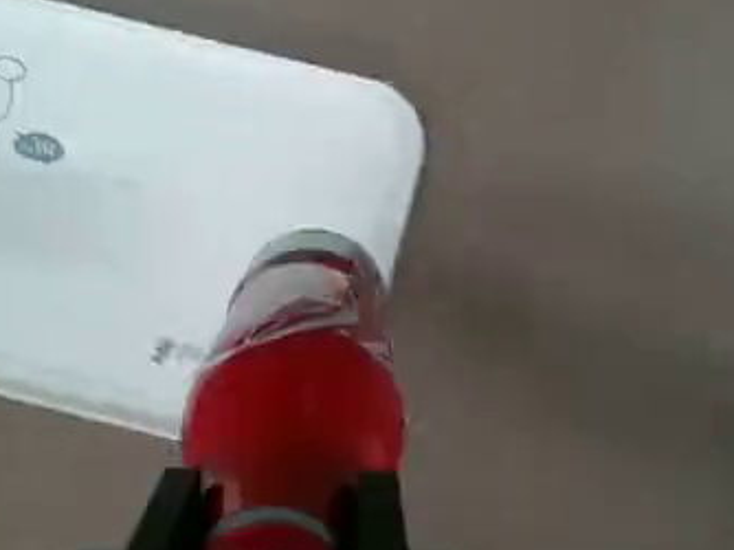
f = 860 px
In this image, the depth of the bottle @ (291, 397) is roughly 16.7 centimetres.
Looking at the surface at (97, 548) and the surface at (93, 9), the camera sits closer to the surface at (93, 9).
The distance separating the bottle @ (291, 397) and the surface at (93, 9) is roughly 34.1 centimetres.
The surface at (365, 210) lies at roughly 45.9 centimetres from the camera.
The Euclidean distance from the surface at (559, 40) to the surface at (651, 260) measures 12.9 centimetres.
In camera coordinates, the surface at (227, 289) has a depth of 47.1 centimetres.
